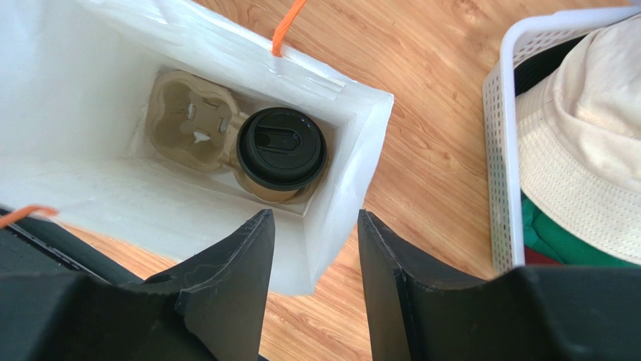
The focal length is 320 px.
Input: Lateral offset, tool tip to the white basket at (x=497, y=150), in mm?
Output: right 225 millimeters
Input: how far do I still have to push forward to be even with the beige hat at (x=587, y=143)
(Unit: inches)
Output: 5.4 inches
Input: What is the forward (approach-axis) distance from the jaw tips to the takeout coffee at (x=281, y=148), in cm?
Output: 13.6 centimeters
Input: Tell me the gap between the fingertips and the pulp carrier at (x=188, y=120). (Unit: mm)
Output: 321 millimeters
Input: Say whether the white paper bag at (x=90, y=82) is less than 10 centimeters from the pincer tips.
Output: no
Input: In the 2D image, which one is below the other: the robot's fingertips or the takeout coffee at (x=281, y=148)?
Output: the robot's fingertips
